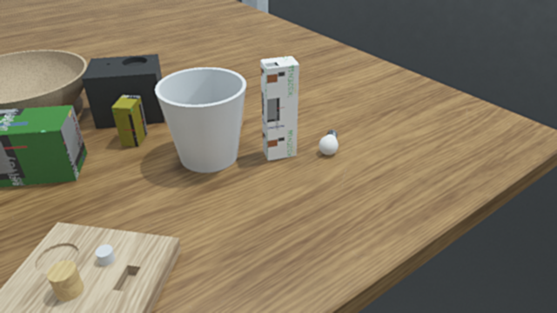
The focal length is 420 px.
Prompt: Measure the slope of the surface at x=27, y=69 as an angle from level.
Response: About 57 degrees.

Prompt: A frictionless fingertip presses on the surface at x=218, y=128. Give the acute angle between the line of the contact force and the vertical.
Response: About 81 degrees.

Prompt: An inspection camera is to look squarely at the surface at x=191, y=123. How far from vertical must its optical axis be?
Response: About 81 degrees.

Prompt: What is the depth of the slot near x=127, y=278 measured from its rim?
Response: About 0.9 centimeters.

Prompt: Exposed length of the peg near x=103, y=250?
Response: About 1.0 centimeters.

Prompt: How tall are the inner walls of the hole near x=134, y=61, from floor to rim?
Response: About 0.7 centimeters.

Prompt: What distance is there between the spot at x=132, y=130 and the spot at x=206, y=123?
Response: About 11.7 centimeters.

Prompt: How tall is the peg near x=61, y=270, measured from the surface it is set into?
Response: About 2.1 centimeters.

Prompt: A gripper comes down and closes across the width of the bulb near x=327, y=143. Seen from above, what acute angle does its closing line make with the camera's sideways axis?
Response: About 16 degrees.

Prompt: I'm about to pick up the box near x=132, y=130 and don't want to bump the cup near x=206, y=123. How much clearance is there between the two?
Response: About 4.4 centimeters.

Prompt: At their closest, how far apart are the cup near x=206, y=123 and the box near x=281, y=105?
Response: About 1.5 centimeters.

